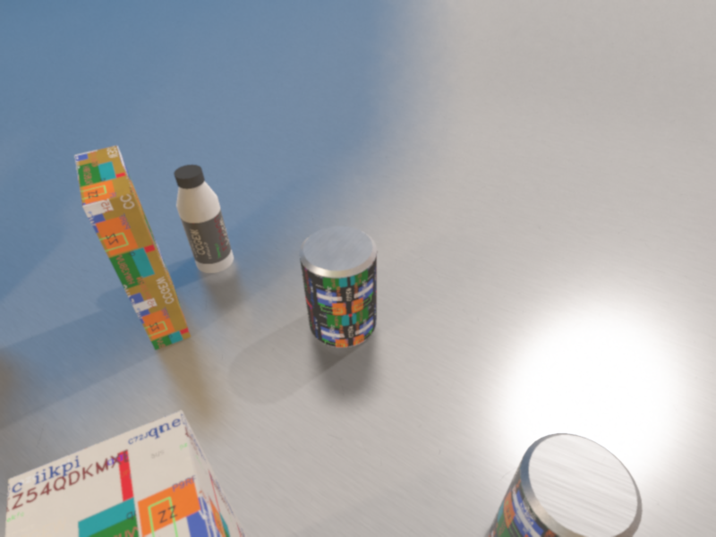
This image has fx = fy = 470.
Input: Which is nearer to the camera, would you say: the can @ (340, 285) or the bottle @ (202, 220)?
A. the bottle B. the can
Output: B
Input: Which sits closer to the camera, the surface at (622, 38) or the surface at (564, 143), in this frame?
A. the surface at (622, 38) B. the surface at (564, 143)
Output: B
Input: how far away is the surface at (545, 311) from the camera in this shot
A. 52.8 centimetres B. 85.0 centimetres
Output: A
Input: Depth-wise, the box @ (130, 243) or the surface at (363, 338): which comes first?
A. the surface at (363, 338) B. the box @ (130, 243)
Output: B
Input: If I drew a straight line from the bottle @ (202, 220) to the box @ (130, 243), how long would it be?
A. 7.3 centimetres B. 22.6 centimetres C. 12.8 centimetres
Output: C
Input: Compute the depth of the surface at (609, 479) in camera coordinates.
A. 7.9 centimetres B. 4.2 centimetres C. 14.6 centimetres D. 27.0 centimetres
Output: D
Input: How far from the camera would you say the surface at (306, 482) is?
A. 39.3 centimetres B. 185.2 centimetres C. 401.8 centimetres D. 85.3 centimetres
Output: A
